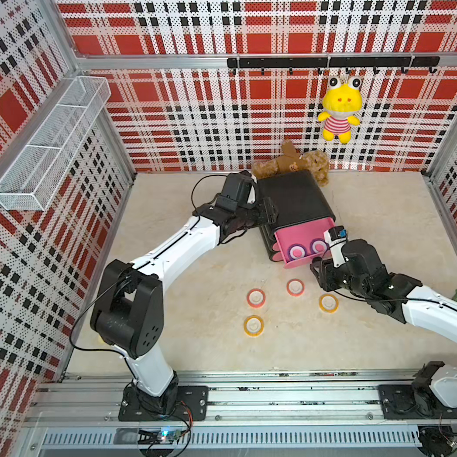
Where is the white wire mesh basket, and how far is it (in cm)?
(29, 183), 69.7 cm
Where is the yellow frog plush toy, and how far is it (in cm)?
(341, 101), 93.6 cm
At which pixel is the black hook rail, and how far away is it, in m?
(403, 63), 0.902 m
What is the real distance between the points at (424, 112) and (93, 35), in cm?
103.8
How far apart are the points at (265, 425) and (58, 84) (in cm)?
100.7
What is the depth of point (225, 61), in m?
0.910
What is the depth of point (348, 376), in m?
0.820
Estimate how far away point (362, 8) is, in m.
0.827
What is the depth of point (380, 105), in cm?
106.9
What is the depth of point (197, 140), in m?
1.184
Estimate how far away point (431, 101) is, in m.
1.048
